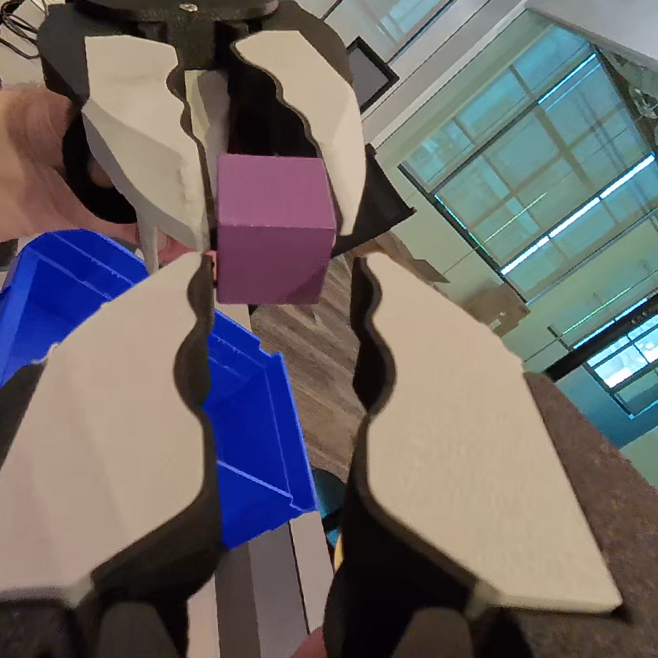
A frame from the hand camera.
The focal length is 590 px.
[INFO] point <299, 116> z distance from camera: 15 centimetres
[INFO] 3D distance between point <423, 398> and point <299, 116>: 10 centimetres
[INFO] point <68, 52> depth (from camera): 16 centimetres
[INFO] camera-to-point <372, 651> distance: 35 centimetres
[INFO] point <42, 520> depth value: 7 centimetres
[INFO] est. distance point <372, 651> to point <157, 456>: 32 centimetres
